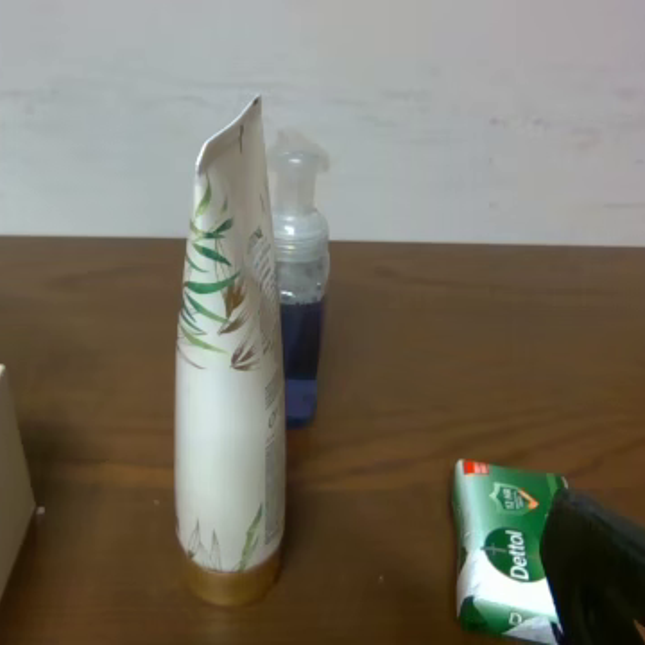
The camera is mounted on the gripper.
the white leaf-printed tube z distance from camera	20.1 centimeters.
distance from fingertips to the green Dettol soap	23.4 centimeters.
left/right shift for the white leaf-printed tube	Left 0.9 centimeters.
